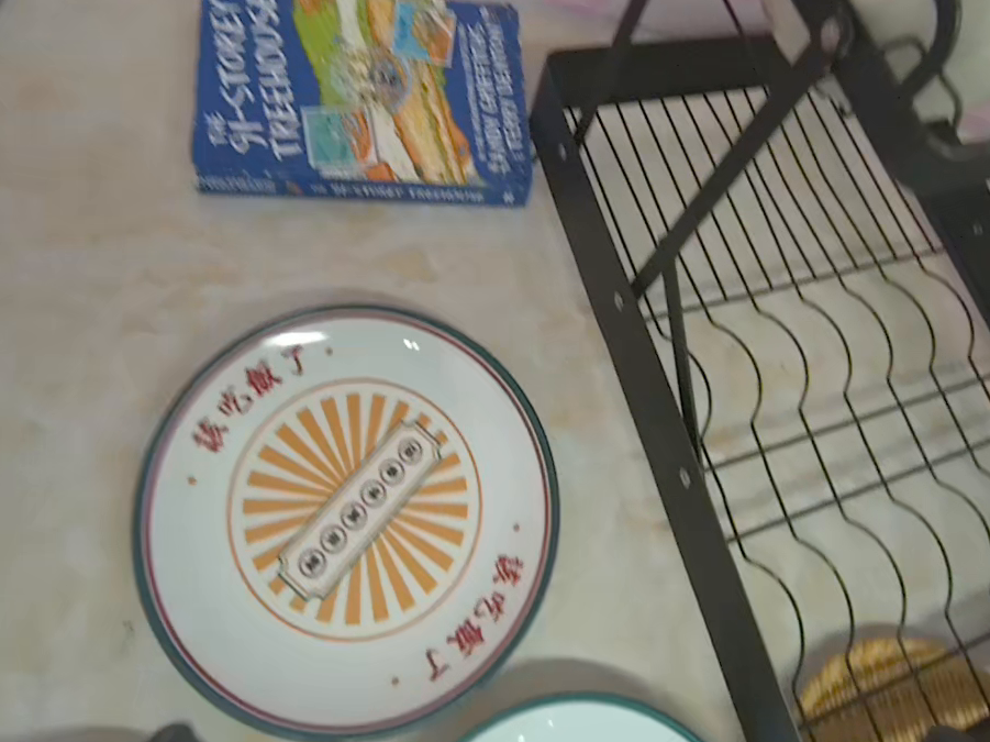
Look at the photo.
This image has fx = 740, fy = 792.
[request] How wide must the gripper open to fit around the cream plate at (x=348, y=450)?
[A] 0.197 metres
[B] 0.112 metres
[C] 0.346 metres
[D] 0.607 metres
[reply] A
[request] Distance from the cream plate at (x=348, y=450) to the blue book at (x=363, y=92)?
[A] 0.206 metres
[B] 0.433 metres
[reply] A
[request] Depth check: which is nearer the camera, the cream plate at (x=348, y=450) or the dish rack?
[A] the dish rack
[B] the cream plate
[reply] B
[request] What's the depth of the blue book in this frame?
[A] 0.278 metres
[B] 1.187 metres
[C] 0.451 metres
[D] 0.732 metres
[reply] C
